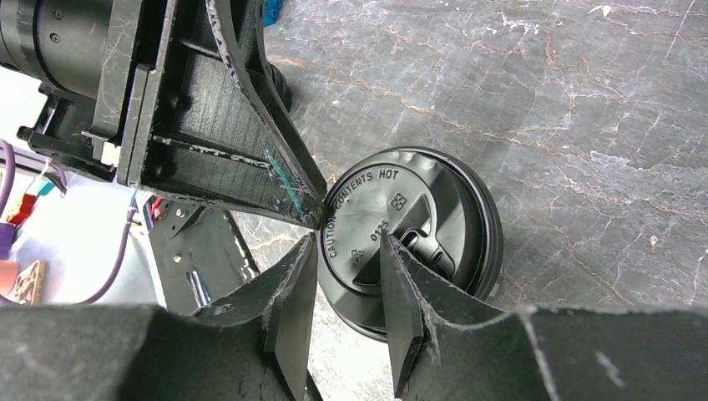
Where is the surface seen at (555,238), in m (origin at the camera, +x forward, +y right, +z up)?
(0.215, 0.122, -0.022)

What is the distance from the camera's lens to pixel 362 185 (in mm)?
171

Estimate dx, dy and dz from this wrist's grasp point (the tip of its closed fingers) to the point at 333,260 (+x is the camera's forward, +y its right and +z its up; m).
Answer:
(0.017, -0.007, -0.010)

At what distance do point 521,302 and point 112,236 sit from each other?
1.744 ft

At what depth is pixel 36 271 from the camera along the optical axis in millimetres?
587

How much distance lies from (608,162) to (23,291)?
79.9 cm

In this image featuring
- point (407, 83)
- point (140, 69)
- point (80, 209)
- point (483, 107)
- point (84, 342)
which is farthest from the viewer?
point (80, 209)

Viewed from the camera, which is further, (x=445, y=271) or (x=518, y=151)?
(x=518, y=151)

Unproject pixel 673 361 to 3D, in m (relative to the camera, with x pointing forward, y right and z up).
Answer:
(0.031, 0.028, -0.014)

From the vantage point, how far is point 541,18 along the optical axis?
0.265 m

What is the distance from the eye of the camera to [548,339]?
0.105ft

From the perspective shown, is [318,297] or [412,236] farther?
[318,297]

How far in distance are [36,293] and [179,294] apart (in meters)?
0.369

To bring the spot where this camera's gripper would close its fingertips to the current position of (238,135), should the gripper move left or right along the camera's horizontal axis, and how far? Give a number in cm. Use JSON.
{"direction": "left", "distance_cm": 4.8}

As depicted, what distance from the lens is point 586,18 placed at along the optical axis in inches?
9.71

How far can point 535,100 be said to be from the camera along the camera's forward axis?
24.8cm

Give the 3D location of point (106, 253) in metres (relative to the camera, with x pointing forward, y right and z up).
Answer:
(0.503, -0.345, -0.073)

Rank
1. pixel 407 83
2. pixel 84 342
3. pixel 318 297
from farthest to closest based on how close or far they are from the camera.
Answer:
pixel 407 83
pixel 318 297
pixel 84 342

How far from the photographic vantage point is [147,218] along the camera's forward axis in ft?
1.549

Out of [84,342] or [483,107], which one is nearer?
[84,342]

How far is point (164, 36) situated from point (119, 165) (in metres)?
0.053

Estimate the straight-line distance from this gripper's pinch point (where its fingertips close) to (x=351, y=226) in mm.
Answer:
19

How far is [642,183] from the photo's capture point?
200 mm

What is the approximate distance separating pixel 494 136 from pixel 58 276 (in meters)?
0.657

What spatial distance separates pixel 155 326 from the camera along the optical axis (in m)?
0.035

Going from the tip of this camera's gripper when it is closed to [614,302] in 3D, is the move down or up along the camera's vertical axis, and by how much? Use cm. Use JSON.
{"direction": "down", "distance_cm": 3.7}

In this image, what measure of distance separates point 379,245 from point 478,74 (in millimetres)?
189
